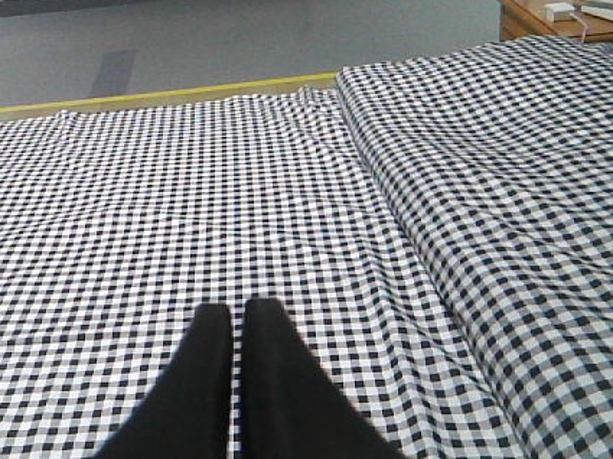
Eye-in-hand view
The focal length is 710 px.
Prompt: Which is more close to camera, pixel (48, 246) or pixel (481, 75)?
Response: Pixel (48, 246)

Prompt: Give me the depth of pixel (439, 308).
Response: 0.838 m

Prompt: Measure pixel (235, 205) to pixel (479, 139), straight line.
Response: 0.373 m

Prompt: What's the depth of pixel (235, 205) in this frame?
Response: 1.079 m

